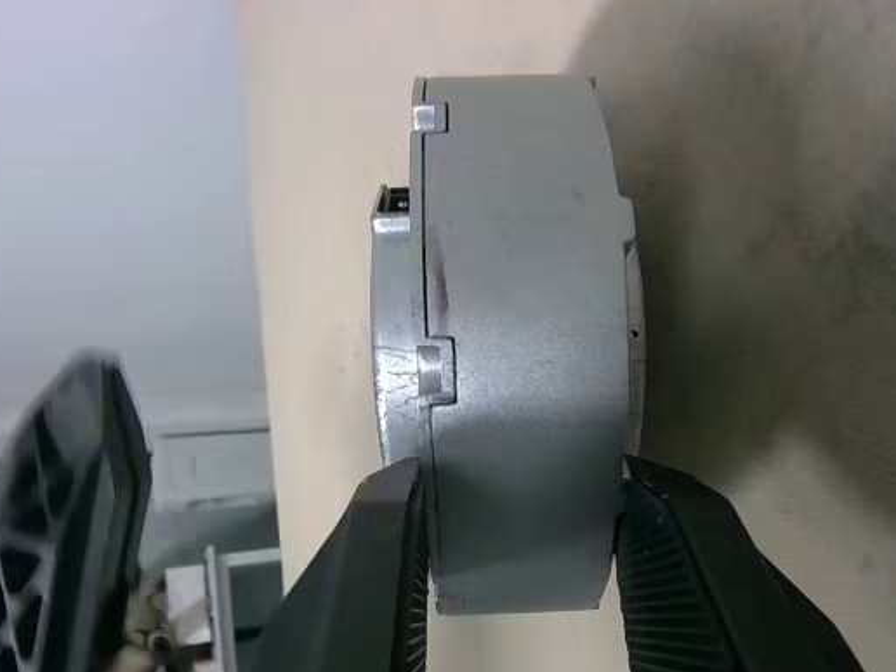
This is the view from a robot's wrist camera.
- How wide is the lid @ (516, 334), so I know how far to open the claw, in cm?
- Approx. 3.5cm.
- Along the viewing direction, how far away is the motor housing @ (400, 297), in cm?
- Approx. 9.1cm.
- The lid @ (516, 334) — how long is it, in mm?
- Approx. 79mm.
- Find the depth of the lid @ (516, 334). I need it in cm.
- Approx. 8.5cm.
